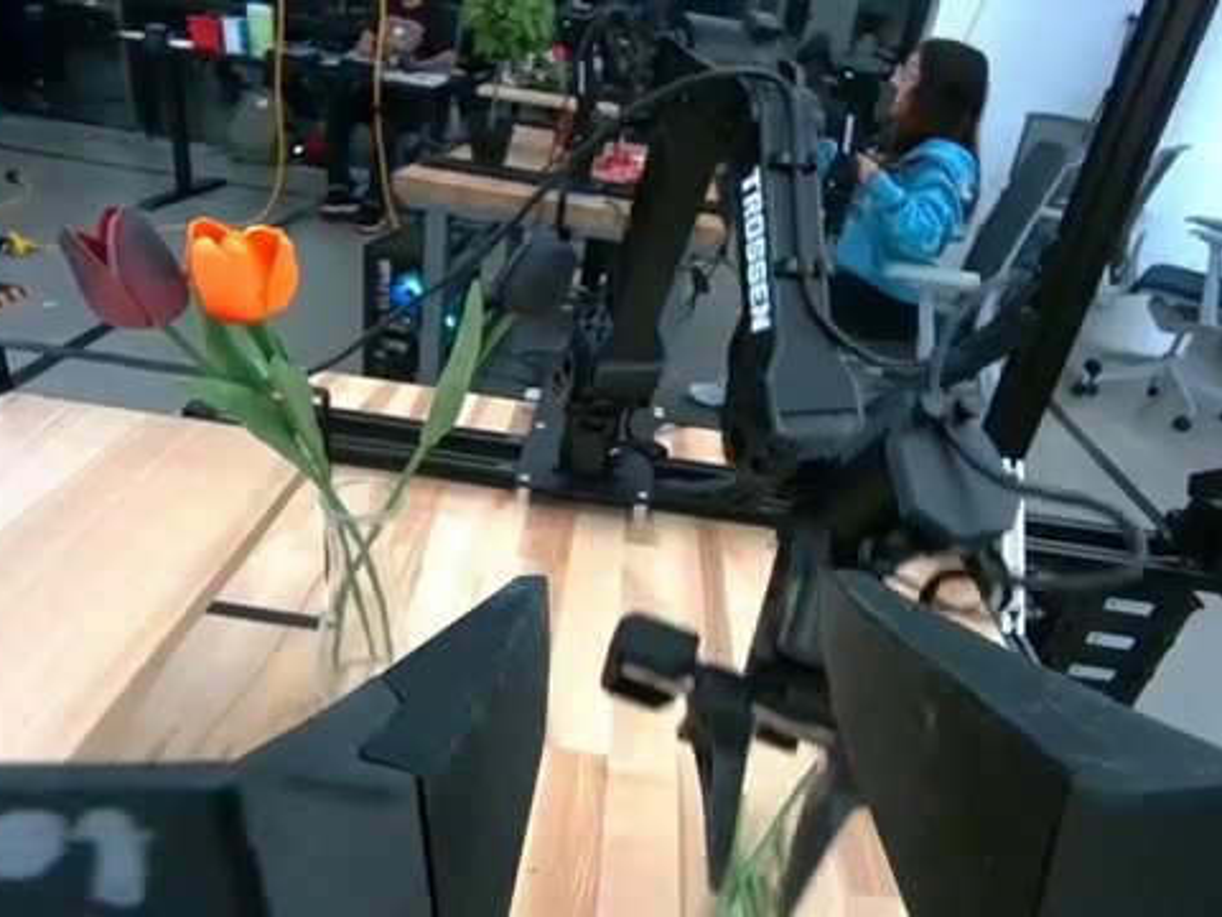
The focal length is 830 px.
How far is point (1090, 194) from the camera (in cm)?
62.0
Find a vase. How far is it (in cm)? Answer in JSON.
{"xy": [362, 576], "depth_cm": 50.7}
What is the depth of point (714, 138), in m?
0.54
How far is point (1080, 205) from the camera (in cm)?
62.6
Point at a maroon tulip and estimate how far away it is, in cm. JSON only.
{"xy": [123, 266], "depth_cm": 31.5}
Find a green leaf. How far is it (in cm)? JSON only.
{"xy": [232, 398], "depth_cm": 37.5}
